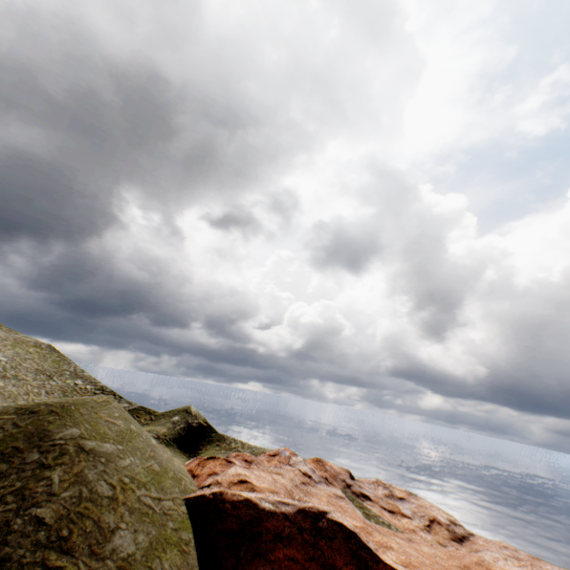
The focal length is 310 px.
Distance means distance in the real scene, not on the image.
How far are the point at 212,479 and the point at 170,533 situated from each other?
17.7 ft

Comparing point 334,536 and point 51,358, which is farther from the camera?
point 51,358

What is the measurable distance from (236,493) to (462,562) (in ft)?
76.7

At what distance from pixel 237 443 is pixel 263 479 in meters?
14.9

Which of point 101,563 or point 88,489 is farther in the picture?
point 88,489

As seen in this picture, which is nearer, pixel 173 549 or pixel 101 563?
pixel 101 563

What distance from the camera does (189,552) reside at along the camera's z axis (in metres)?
17.6

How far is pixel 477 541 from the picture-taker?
36894 millimetres

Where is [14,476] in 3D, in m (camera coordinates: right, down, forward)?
(-13.58, 9.63, 15.38)

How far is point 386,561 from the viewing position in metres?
19.1

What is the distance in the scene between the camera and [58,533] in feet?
46.1

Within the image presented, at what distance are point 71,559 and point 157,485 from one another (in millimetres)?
6130

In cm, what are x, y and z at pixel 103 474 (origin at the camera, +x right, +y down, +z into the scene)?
(-1016, 1063, 1719)

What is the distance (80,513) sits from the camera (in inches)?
595

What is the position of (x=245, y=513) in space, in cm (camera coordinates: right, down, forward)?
(-258, 1471, 1994)

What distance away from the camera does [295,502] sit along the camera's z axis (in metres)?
21.2

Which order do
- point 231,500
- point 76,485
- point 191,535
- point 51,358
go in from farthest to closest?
point 51,358 → point 231,500 → point 191,535 → point 76,485

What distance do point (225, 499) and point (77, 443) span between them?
982 centimetres

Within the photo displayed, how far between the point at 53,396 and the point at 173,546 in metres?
33.0

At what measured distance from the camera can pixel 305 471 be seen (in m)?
30.7

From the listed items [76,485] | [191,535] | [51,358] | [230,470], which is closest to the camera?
[76,485]

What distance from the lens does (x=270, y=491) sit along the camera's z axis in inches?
910

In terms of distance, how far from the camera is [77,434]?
1861cm
